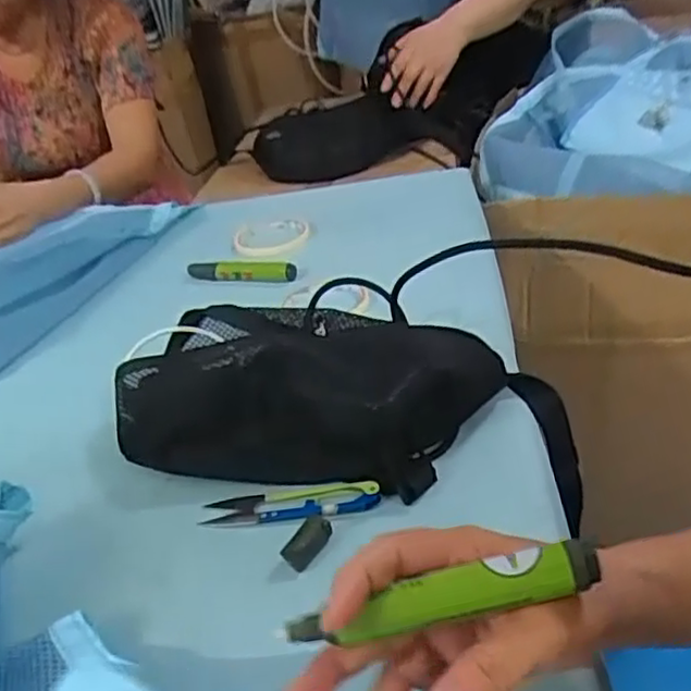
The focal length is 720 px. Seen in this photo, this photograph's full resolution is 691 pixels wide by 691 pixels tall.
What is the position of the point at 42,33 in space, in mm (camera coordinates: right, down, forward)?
(-434, -446, 1125)

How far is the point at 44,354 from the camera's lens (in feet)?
2.350

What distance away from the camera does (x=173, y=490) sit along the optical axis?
49.4cm

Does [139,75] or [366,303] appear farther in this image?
[139,75]

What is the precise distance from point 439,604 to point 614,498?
112.7cm

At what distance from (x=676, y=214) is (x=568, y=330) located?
196mm

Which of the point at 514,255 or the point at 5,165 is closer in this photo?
the point at 514,255

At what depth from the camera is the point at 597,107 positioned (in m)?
1.083

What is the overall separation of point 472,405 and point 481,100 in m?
0.865

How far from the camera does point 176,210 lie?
914 mm

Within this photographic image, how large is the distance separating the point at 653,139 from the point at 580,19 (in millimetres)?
397

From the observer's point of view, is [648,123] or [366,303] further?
[648,123]

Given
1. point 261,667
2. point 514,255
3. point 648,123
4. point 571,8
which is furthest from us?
point 571,8

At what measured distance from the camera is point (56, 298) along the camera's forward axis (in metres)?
0.771

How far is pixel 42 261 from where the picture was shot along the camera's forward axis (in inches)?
32.07

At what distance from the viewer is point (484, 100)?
122.8 cm

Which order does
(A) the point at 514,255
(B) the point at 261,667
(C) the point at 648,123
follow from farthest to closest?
(C) the point at 648,123 → (A) the point at 514,255 → (B) the point at 261,667

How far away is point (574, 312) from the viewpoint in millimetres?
962

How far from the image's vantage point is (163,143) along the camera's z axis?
4.493ft

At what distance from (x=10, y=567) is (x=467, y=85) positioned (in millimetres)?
976

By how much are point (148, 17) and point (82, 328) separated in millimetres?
2217

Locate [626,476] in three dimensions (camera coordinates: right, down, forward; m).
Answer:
(0.497, 0.231, 1.234)

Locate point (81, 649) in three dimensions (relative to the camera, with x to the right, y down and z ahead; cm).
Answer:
(-14.0, 16.2, 37.8)
